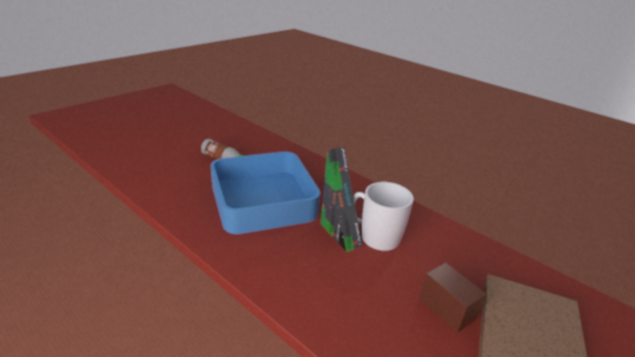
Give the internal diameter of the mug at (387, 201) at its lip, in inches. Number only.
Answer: 3.6
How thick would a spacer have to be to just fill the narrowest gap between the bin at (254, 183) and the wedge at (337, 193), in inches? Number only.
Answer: 0.7
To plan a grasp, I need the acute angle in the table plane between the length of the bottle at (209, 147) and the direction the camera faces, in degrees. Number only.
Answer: 59
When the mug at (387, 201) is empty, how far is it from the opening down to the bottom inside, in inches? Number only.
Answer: 4.4
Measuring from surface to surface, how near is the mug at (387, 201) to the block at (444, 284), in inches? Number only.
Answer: 4.7
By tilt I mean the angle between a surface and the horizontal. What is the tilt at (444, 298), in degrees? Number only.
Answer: 90
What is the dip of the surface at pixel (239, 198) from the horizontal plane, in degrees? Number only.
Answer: 0
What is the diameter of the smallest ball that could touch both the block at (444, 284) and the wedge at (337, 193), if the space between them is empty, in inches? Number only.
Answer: 6.6
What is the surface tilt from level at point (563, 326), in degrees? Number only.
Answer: 0
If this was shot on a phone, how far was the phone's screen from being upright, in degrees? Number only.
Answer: 32
